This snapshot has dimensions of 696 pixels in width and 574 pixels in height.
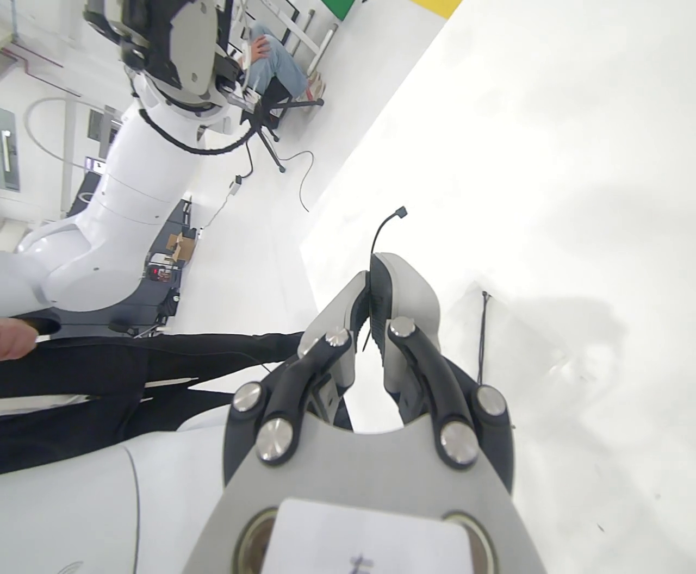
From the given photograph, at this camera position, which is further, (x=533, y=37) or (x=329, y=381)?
(x=533, y=37)

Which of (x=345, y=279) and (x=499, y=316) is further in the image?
(x=345, y=279)

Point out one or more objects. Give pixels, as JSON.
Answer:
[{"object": "black zip tie", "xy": [402, 212]}]

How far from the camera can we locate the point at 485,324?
25.5 cm

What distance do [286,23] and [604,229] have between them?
9.624 ft

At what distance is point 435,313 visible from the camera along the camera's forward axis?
99 mm

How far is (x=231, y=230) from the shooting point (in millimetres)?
3024

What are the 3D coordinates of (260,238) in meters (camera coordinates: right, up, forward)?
(-1.086, 0.296, 2.424)

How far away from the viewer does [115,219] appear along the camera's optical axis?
314mm

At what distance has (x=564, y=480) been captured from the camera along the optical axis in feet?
0.637

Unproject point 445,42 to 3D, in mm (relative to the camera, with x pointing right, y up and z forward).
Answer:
(115, 341, 365)

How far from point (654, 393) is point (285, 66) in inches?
90.75

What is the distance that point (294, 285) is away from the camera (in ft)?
6.117

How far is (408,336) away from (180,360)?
0.938 metres

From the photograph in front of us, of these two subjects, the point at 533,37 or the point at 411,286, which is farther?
the point at 533,37

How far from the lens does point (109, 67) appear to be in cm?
447.5

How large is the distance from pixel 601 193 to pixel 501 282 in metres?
0.110

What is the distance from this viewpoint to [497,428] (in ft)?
0.200
